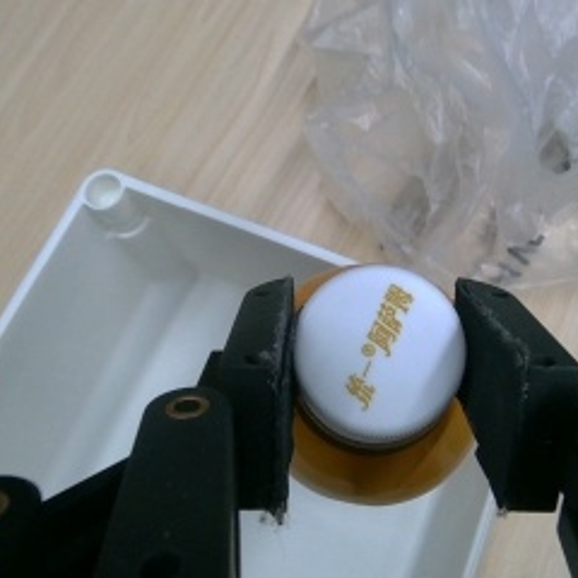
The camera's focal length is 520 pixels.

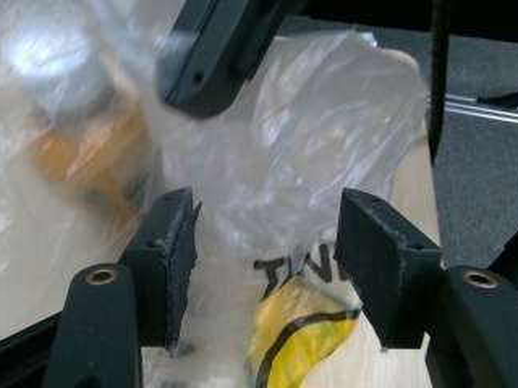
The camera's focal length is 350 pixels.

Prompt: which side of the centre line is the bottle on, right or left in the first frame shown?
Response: right

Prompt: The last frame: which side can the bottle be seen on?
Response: left

